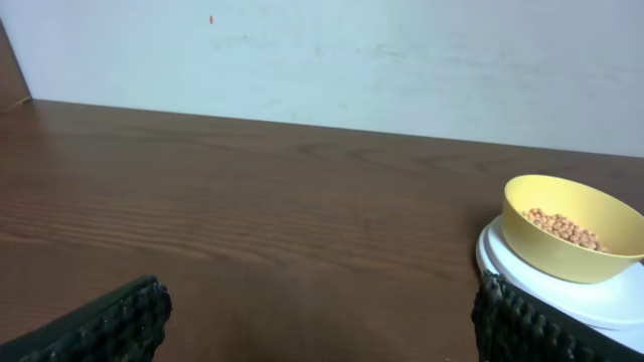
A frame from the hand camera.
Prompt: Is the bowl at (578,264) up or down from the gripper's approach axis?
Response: To aim directly at the bowl at (578,264), the end effector must shift, in its own frame, down.

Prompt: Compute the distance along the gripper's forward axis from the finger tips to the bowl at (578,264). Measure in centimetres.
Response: The forward distance from the fingertips along the approach axis to the bowl at (578,264) is 13.5 cm.

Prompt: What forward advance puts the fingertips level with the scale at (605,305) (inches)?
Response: The approach depth from the fingertips to the scale at (605,305) is about 4.8 in.

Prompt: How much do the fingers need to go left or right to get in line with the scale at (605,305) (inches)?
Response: The arm's lateral step to align the jaws with the scale at (605,305) is 9.0 in right.

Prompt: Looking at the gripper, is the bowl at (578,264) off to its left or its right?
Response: The bowl at (578,264) lies to the gripper's right.

